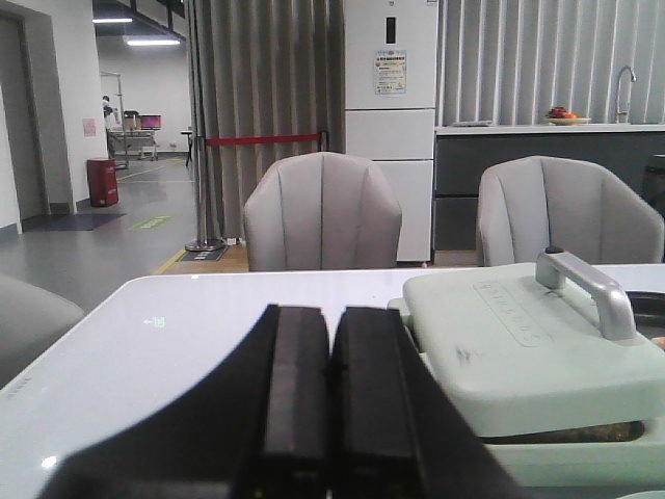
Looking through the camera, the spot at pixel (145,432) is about 67 mm away.
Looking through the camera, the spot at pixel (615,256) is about 1343 mm away.
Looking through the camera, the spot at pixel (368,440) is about 71 mm away.
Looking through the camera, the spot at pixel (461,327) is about 436 mm away.
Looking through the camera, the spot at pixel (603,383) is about 347 mm away.
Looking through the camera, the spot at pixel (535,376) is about 358 mm away.
